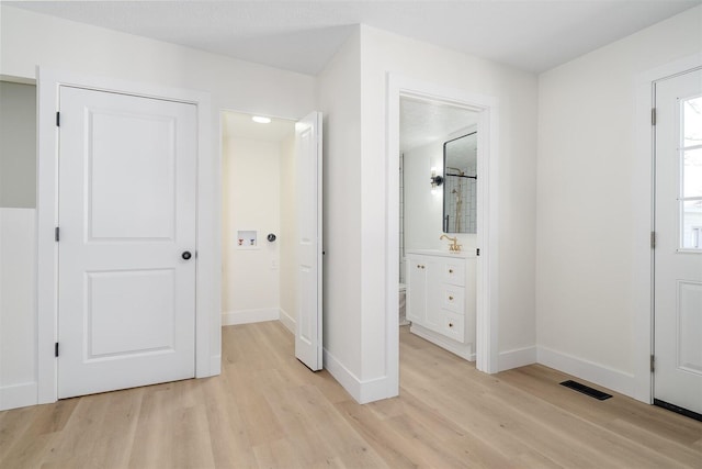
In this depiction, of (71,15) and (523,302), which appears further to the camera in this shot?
(523,302)

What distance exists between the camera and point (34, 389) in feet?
7.39

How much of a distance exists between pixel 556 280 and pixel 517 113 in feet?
4.74

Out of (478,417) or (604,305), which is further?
(604,305)

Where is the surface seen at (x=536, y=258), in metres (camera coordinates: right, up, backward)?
(1.64, -0.21, -3.10)

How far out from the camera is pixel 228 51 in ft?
8.87

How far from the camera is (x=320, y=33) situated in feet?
8.05

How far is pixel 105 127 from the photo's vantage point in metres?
2.45

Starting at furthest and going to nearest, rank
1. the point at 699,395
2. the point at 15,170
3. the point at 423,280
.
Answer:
1. the point at 423,280
2. the point at 15,170
3. the point at 699,395

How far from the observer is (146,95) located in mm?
2529

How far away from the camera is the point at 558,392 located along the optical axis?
2488 millimetres

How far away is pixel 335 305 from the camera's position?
2.76 meters

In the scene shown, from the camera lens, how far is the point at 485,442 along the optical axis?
1.88 m

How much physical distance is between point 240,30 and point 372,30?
899mm

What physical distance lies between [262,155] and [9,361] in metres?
3.10

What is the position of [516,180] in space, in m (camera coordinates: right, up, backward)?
(1.40, 0.46, -2.99)

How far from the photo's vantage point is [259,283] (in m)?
4.46

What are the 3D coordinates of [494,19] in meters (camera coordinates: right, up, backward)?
(0.92, 1.39, -2.27)

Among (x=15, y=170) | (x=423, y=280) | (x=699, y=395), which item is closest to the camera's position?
(x=699, y=395)

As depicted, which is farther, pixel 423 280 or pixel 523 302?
pixel 423 280

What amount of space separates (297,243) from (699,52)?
9.86 ft

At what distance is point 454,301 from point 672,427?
1.59 m

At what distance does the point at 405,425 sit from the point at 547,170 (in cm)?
236
